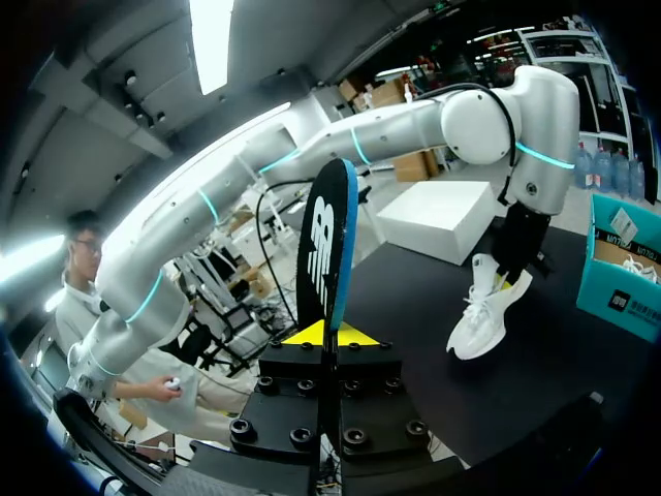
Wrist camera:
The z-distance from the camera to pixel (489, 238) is 61.3cm.
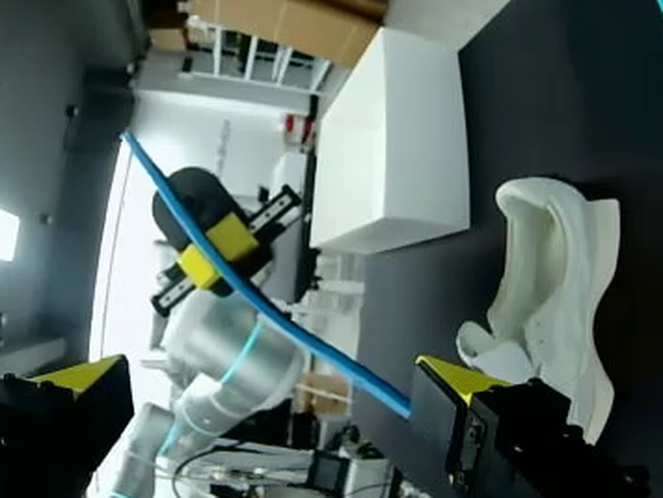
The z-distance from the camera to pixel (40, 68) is 300.4cm.
